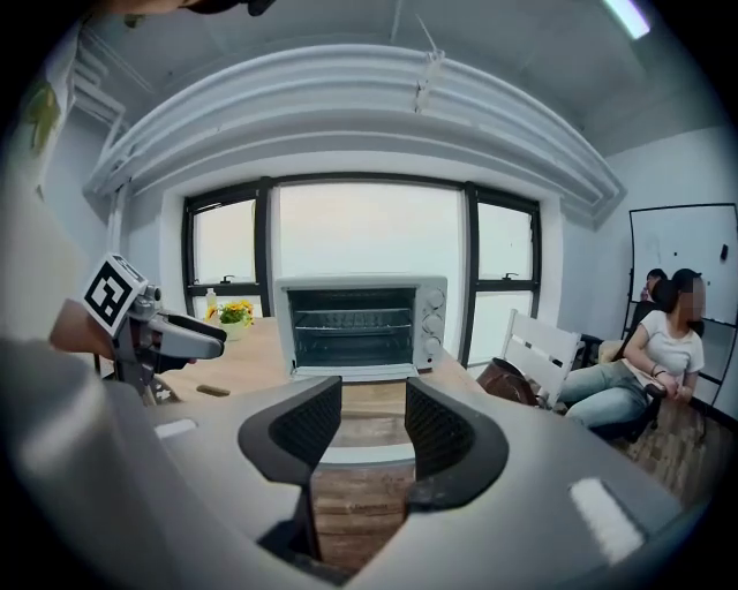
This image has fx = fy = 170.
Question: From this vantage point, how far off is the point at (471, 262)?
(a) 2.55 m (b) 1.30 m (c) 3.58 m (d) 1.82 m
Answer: (b)

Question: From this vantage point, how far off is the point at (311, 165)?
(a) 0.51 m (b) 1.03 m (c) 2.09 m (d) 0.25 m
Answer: (b)

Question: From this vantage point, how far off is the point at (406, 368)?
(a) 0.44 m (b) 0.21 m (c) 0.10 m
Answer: (a)

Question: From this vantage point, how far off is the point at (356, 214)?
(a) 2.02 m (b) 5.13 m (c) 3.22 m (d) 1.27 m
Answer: (d)

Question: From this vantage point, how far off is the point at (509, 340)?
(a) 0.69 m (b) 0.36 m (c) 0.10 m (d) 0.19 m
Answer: (a)

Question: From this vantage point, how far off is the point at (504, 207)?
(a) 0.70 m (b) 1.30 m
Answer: (b)

